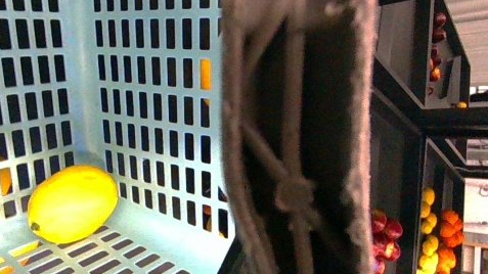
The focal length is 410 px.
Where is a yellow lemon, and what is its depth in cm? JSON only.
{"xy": [73, 203], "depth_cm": 31.4}
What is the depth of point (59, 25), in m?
0.32
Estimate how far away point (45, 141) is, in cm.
32.5
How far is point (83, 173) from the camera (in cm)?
32.7
